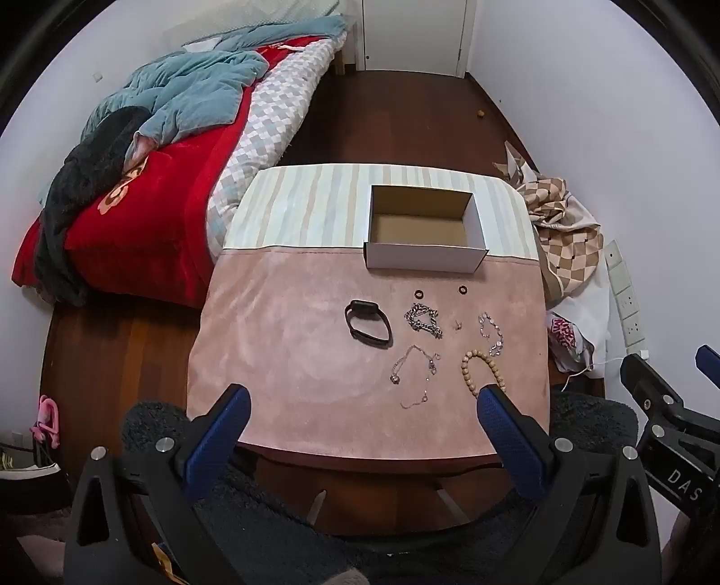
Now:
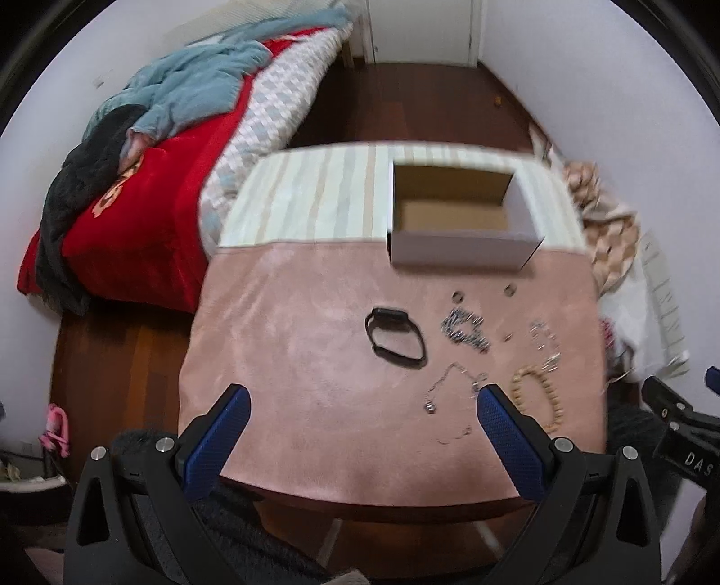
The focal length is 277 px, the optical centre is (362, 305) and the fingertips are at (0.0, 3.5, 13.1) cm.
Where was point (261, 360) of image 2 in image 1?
[261, 341]
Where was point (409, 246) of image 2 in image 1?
[381, 254]
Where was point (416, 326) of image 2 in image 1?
[385, 315]
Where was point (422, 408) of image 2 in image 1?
[388, 379]
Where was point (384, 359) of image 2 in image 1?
[359, 340]
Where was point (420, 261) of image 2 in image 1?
[389, 266]
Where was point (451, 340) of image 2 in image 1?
[412, 327]
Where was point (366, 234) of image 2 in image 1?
[347, 242]
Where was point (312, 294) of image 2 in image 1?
[303, 289]
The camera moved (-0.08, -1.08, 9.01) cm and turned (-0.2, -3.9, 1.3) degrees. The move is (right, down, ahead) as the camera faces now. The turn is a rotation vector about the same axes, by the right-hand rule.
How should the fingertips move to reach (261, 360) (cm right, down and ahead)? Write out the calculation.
Same point in image 1: (261, 341)
Lens distortion: small
With the camera's turn undone = (261, 341) rotated by (0.2, 3.9, -1.3) degrees = (283, 341)
Disparity in x = 283 - 261 = 22 px
Pixels from centre = 283 - 362 = -79 px
Depth = (focal length * move right - pixels from centre * move ahead) / disparity = (277 * (-0.08) - (-79) * 9.01) / 22 = (-22.16 - (-711.79)) / 22 = 689.63 / 22 = 31.3 cm
Right of the camera ~ -12.1 cm
Down from the camera ~ 6.6 cm
From the fingertips = (right, down, depth) - fingertips = (-12.1, 6.6, 31.3) - (0.0, 3.5, 13.1) = (-12.1, 3.1, 18.2) cm
Would the fingertips close on that exact spot? no
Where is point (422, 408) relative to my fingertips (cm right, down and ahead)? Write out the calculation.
Same point in image 1: (388, 379)
Lens distortion: too large to triangulate
Depth ~ 27.5 cm
Right of the camera ~ 6.4 cm
Down from the camera ~ 10.9 cm
From the fingertips = (right, down, depth) - fingertips = (6.4, 10.9, 27.5) - (0.0, 3.5, 13.1) = (6.4, 7.4, 14.4) cm
Would the fingertips close on that exact spot? no
